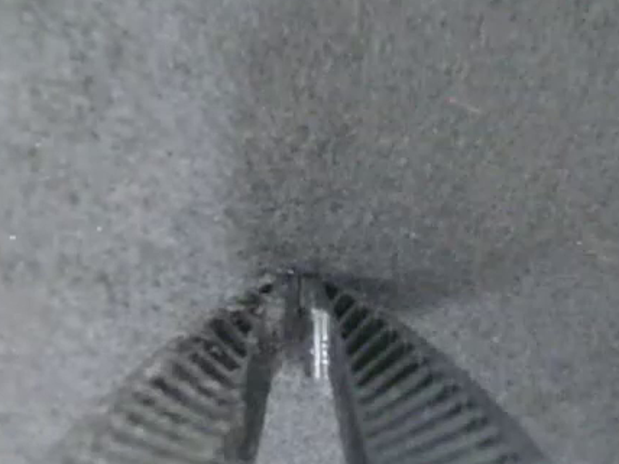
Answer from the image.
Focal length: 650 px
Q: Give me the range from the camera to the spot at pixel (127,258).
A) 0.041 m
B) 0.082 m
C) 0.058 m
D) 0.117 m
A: D)
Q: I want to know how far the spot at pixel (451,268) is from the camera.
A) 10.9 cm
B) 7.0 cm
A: A)
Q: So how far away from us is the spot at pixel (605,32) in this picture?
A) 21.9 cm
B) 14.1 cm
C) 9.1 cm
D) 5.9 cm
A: C)
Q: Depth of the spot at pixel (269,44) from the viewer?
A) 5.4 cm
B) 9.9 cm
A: B)
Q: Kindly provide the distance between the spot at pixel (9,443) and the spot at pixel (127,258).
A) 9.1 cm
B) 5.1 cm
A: B)
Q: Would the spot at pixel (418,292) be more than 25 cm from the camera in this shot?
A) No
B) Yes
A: A)
